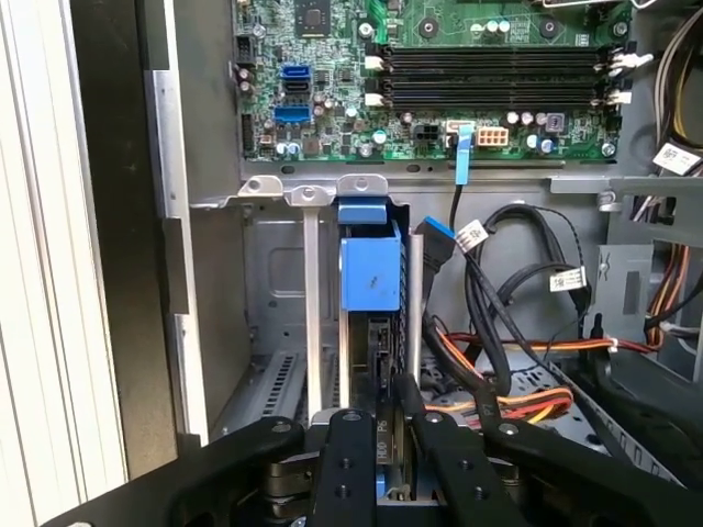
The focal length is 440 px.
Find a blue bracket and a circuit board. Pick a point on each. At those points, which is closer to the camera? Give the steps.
Blue bracket: pixel (357, 211), depth ≈ 14.6 cm
Circuit board: pixel (305, 71), depth ≈ 27.2 cm
Compare the depths: 14.6 < 27.2
Answer: blue bracket
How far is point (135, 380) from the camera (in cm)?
14.6
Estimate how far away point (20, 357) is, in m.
0.333
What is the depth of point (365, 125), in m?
0.280
